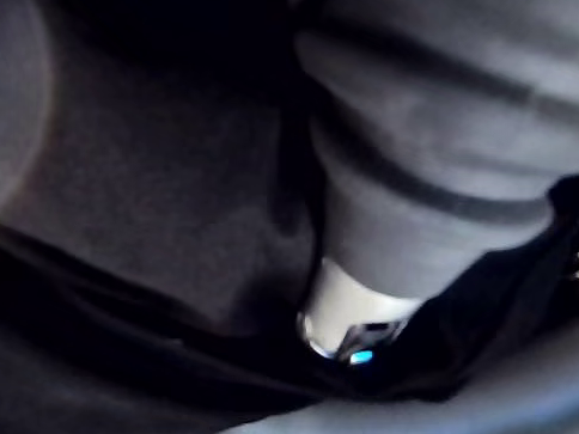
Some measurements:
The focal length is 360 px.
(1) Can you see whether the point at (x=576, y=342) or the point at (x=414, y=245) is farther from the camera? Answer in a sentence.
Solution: Comparing the point at (x=414, y=245) and the point at (x=576, y=342), the more distant object is the point at (x=576, y=342).
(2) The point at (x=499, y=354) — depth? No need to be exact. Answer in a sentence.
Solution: The photo places the point at (x=499, y=354) at a depth of 4 inches.
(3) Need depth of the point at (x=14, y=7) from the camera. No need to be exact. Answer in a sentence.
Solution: The estimated depth of the point at (x=14, y=7) from the camera is 3 inches.
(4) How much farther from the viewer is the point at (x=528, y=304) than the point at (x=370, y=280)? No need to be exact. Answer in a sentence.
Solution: From the camera, the point at (x=528, y=304) is more distant than the point at (x=370, y=280) by 1 inch.
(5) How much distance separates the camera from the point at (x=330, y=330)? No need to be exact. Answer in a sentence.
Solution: The camera sees the point at (x=330, y=330) at a depth of 3 inches.
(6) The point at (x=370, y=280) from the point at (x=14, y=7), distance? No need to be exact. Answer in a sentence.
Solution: In the real scene, the point at (x=370, y=280) and the point at (x=14, y=7) are separated by 4 inches, point to point.
